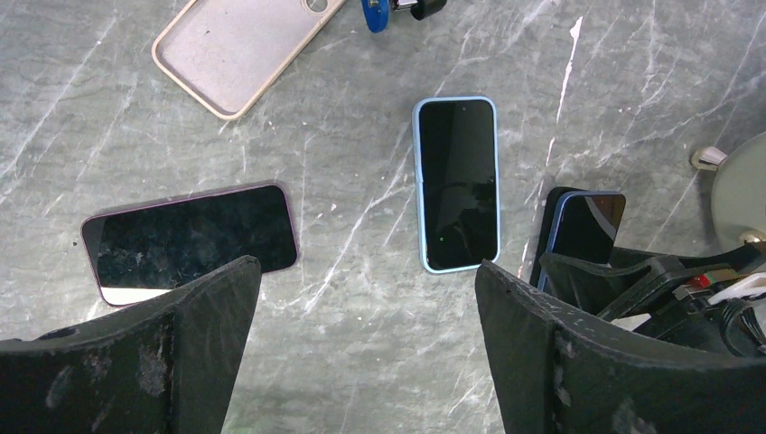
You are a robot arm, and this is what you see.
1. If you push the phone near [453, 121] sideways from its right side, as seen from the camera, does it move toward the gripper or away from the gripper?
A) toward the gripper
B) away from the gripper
A)
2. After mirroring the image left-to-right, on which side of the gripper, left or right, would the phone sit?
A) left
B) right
A)
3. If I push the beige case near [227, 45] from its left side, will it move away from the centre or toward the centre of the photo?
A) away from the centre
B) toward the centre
B)
